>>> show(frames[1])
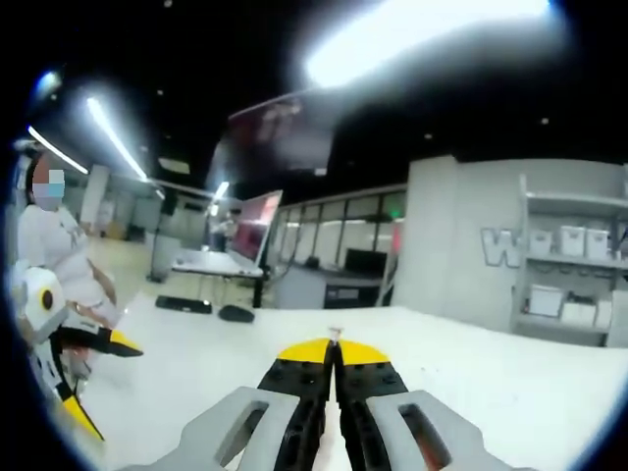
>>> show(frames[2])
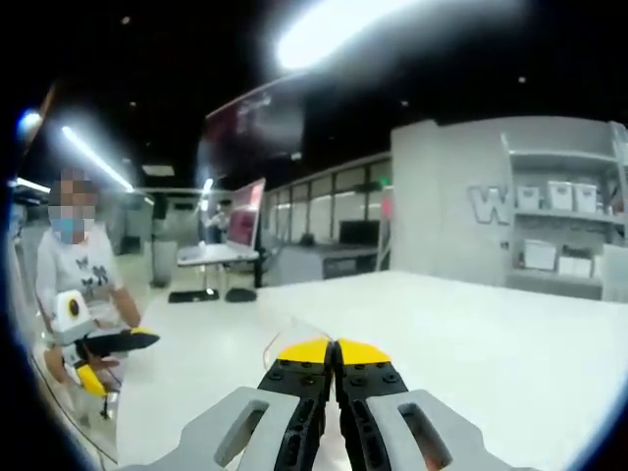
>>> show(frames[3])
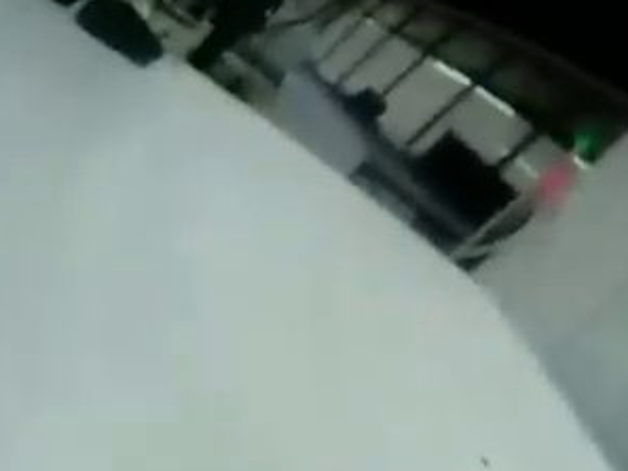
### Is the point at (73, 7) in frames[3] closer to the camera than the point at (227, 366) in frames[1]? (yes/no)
No.

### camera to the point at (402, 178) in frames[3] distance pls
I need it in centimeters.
220

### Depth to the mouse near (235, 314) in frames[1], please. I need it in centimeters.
48

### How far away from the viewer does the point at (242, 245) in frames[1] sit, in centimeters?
71

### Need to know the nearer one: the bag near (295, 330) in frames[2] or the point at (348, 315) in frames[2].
bag near (295, 330) in frames[2]

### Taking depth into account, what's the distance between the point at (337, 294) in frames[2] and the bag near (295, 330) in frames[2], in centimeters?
32

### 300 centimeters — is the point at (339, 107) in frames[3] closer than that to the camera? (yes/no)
Yes.

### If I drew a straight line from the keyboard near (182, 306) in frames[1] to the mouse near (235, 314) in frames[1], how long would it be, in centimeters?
15

